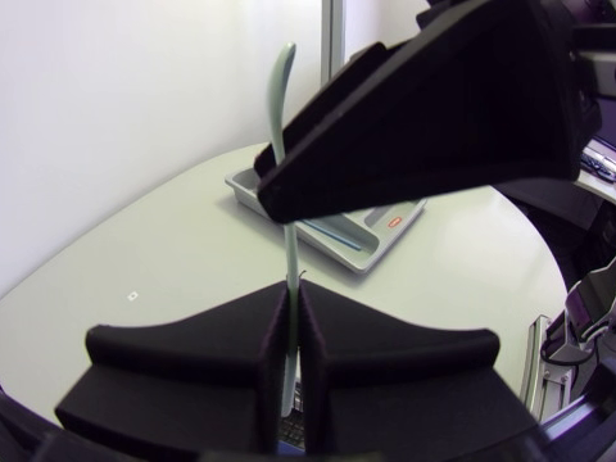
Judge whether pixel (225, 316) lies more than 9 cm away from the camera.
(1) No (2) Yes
(1)

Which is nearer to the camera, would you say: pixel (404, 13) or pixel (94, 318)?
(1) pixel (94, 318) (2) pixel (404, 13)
(1)

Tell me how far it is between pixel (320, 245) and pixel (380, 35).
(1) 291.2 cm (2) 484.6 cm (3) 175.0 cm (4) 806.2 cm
(3)

